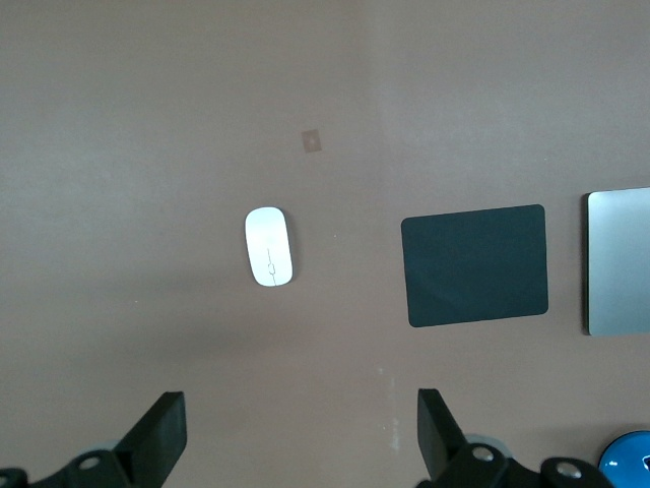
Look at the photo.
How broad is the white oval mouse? 5.8 centimetres
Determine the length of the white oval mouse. 11.4 centimetres
